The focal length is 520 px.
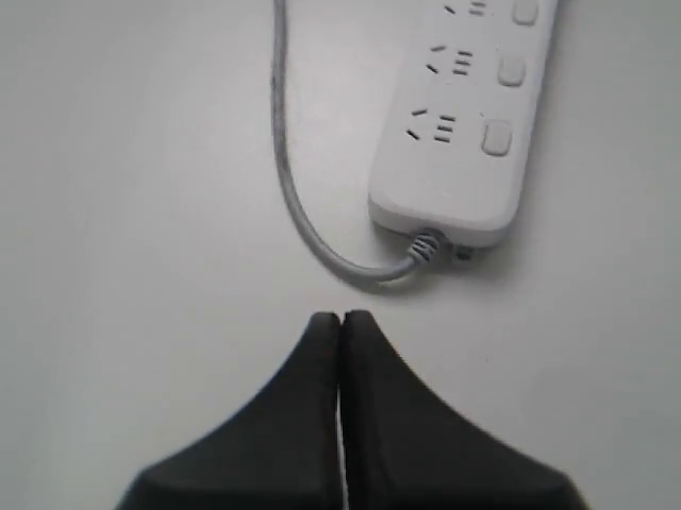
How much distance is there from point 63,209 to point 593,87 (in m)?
0.309

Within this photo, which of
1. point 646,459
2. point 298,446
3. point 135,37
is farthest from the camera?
point 135,37

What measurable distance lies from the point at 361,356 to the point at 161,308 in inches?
8.10

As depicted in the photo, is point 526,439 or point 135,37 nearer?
point 526,439

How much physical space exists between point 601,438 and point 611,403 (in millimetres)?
16

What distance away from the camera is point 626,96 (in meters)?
0.291

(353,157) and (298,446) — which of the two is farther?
(353,157)

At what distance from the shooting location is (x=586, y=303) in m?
0.250

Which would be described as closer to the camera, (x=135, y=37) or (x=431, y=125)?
(x=431, y=125)

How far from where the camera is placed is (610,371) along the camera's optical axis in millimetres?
237

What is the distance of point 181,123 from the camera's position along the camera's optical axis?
0.321 m

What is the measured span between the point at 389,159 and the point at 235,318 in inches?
4.40

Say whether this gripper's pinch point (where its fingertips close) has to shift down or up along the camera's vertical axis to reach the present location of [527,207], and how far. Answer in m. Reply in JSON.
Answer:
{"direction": "up", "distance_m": 0.044}

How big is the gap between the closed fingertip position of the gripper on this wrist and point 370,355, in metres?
0.027

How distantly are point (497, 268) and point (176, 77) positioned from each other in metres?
0.230

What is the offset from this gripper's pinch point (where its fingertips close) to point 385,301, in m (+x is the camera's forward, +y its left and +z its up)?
(0.142, -0.022, -0.003)

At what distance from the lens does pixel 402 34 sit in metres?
0.325

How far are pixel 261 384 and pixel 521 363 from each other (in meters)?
0.122

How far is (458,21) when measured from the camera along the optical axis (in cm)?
28.0

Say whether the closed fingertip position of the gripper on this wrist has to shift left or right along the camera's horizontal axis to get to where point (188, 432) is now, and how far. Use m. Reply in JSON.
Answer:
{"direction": "left", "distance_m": 0.072}

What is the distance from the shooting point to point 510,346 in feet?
0.806

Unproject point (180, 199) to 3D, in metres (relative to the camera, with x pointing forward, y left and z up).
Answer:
(0.300, 0.090, 0.018)

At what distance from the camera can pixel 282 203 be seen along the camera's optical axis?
29.3 centimetres

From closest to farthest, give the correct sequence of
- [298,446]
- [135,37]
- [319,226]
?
[298,446], [319,226], [135,37]

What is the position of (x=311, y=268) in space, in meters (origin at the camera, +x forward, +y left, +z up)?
(0.275, 0.014, -0.019)

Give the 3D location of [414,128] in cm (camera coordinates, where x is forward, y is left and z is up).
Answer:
(25.3, -3.7, 5.0)

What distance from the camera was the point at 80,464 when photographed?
0.249 meters
